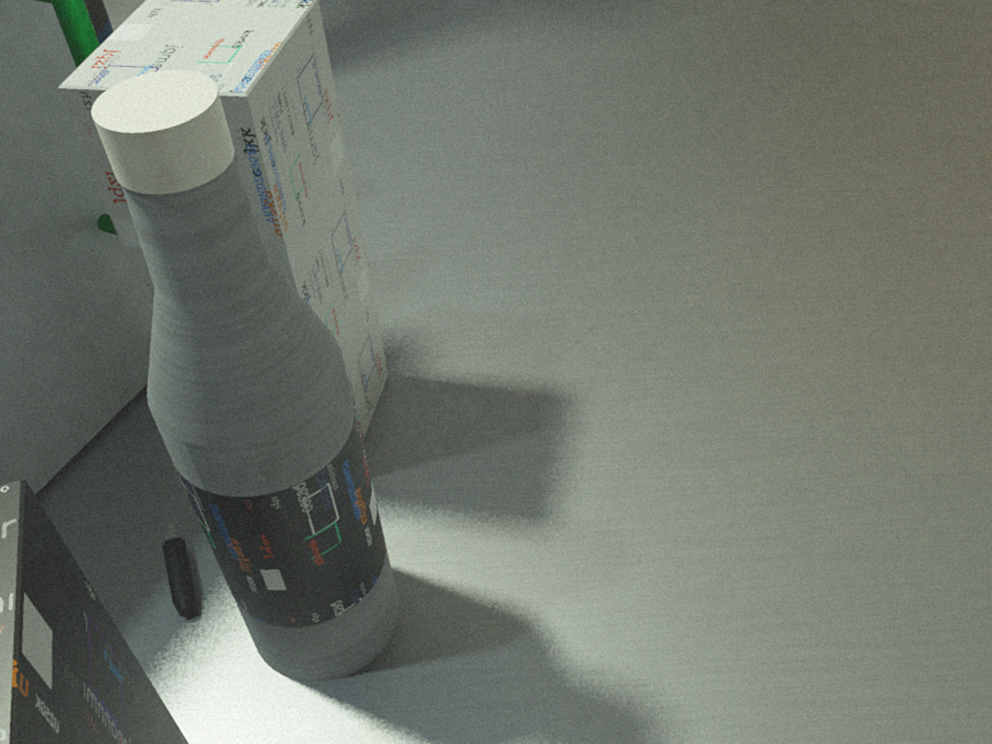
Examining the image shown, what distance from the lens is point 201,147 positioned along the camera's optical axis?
23.3 centimetres

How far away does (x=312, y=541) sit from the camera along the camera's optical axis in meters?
0.317

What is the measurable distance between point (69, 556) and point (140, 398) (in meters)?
0.240

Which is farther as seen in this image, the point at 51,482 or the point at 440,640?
the point at 51,482

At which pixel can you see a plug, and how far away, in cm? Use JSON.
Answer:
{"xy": [178, 572], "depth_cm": 40.4}

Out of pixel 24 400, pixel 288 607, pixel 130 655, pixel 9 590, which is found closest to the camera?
pixel 9 590

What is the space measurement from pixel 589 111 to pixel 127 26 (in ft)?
1.247

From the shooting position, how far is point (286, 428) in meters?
0.281

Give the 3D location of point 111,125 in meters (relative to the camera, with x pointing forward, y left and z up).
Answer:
(0.227, 0.090, 0.058)

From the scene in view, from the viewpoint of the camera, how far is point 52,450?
44.9cm

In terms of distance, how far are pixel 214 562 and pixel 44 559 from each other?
0.588 ft

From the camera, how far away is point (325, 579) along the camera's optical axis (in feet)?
1.092

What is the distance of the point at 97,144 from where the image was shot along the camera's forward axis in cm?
33.3

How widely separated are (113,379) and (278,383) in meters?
0.233

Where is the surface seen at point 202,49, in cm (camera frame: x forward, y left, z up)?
(33.2, 10.0, 11.0)

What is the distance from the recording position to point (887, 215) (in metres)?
0.566

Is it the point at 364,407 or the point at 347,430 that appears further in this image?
the point at 364,407

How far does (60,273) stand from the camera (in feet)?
1.394
